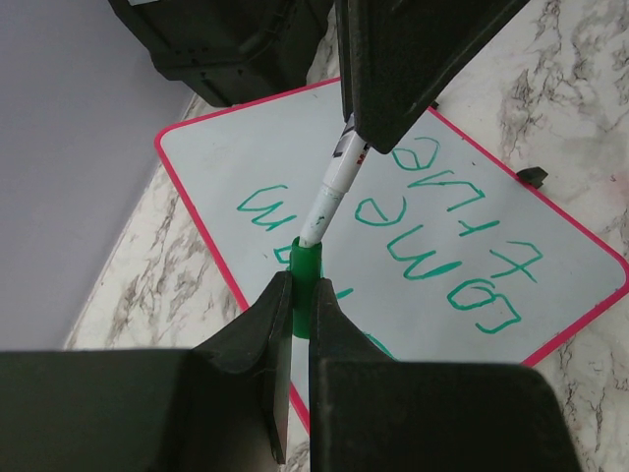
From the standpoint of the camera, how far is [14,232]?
49.2 centimetres

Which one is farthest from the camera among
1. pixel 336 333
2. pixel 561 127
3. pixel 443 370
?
pixel 561 127

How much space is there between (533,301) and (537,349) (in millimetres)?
38

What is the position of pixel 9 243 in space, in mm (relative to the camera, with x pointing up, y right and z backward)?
(-4, -396, -490)

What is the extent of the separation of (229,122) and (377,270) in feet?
0.71

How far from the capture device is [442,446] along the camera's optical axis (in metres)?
0.03

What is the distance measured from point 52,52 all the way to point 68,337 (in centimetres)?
39.9

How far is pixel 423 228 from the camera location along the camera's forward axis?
1.036 feet

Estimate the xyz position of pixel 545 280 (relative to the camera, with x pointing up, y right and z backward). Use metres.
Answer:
(-0.030, 0.173, -0.288)

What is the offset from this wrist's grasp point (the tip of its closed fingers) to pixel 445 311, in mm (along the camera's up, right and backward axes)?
(-31, 97, -121)

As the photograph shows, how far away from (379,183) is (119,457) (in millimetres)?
331

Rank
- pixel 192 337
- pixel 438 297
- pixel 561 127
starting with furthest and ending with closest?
pixel 192 337 > pixel 561 127 > pixel 438 297

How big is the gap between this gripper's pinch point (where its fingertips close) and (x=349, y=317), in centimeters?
12.3

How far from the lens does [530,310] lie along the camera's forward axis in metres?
0.27

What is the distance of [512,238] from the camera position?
31.2 cm

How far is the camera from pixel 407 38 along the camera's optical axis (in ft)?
0.33

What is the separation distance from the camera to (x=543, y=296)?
0.918ft

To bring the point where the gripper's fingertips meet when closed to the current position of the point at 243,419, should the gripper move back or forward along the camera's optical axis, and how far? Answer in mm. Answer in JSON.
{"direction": "back", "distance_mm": 93}

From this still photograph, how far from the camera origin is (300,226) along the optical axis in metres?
0.31

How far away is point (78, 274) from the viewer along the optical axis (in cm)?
57.5

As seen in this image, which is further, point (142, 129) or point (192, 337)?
point (142, 129)

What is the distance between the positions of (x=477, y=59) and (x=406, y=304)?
0.34m

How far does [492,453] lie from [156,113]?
68.6 cm

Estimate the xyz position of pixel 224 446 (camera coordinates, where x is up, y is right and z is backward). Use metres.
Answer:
(-0.028, -0.013, -0.052)

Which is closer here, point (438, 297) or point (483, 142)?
point (438, 297)

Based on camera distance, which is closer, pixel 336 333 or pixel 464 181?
pixel 336 333

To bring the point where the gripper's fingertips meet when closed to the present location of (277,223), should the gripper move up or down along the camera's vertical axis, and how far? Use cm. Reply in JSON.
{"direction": "up", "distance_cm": 3.2}
